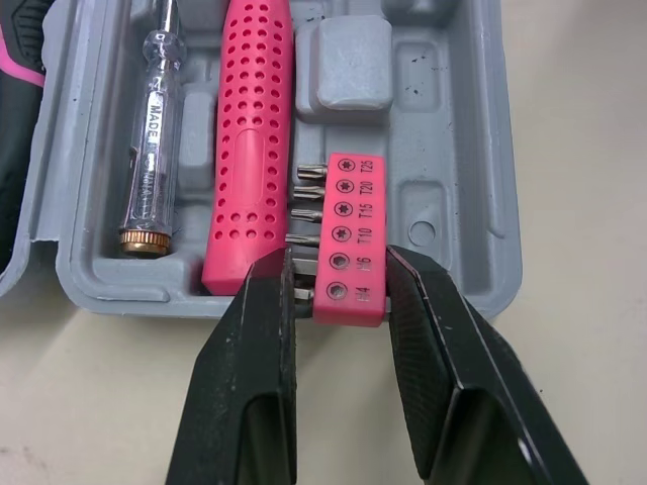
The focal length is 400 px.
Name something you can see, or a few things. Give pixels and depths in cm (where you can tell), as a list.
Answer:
- clear tester screwdriver (153, 132)
- pink bit holder (349, 237): 9.7 cm

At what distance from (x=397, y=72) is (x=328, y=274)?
72 millimetres

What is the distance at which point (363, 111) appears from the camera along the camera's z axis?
0.371 feet

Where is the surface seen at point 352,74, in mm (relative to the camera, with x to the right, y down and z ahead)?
(8, -47, 112)

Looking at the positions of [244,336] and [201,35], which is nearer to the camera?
[244,336]

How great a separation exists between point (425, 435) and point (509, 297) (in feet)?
0.141

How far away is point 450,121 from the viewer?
0.394ft

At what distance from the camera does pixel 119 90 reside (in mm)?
115

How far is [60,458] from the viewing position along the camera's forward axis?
109 millimetres

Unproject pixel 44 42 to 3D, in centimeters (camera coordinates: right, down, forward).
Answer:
(-8.5, -6.0, 12.0)

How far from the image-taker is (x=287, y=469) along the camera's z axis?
64 millimetres

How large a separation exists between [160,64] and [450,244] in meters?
0.102

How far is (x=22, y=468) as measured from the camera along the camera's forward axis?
4.32 inches

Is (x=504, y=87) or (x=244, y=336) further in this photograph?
(x=504, y=87)

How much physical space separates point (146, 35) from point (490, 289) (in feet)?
0.411

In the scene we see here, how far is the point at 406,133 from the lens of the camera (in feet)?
0.391

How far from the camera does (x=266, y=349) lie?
63mm
